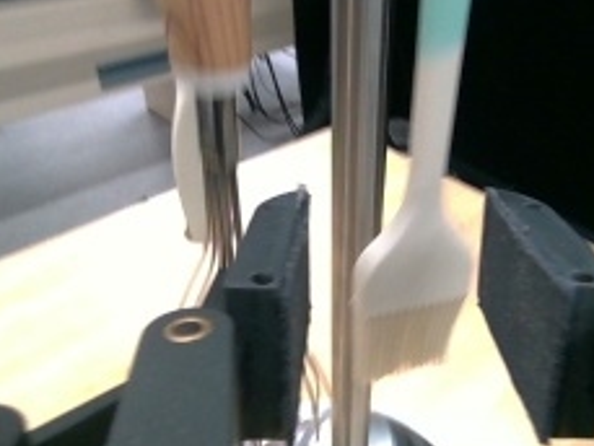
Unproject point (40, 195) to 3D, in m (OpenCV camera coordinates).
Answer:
(-0.717, -0.078, 1.622)

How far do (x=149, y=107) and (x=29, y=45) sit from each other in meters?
0.778

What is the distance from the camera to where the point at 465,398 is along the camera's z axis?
37.5 cm

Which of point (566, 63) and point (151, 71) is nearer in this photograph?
point (566, 63)

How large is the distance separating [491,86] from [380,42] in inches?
48.94

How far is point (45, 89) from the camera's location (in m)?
1.351

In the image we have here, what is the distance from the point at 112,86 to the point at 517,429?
134.1 cm

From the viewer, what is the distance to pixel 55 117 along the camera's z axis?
2025 mm

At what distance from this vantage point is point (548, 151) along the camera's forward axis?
1.242 metres

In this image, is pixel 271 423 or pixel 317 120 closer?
pixel 271 423

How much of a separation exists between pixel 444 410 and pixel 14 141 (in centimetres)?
186.7

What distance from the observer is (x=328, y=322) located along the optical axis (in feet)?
1.432

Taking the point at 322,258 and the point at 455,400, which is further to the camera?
the point at 322,258

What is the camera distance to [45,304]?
460mm

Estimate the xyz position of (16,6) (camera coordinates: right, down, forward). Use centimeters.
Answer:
(-60.6, -47.2, 124.2)

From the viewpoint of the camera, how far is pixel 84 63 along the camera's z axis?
1.379m

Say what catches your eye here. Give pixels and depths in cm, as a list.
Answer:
- whisk (206, 22): 11.0 cm
- pole (359, 154): 17.9 cm

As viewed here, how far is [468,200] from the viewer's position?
1.867 feet
